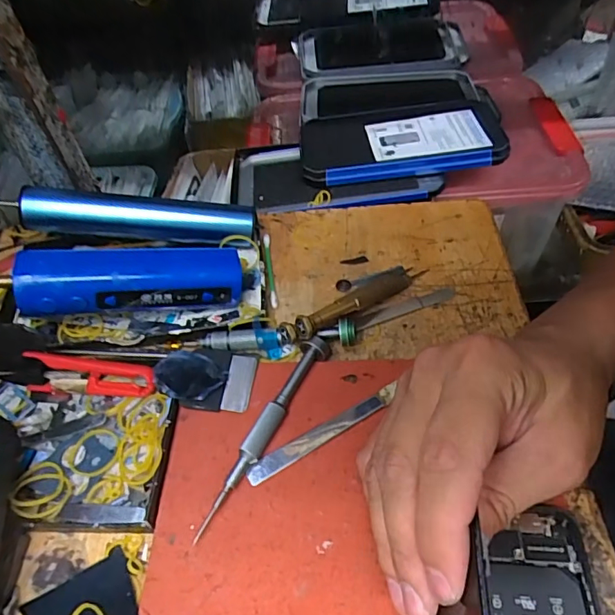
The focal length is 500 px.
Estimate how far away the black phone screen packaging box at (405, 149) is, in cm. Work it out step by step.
Opposite edges: (300, 157), (503, 129)
True span across the view ≈ 18.5 cm
Span in the image = √((503 - 300)² + (157 - 129)²) = 205 px
Depth = focal length × true span / span in the image = 500 × 18.5 / 205 = 45.1 cm
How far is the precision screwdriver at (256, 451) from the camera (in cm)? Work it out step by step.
Opposite edges: (326, 341), (193, 541)
True span across the view ≈ 13.2 cm
Span in the image = √((326 - 193)² + (541 - 341)²) = 240 px
Depth = focal length × true span / span in the image = 500 × 13.2 / 240 = 27.5 cm
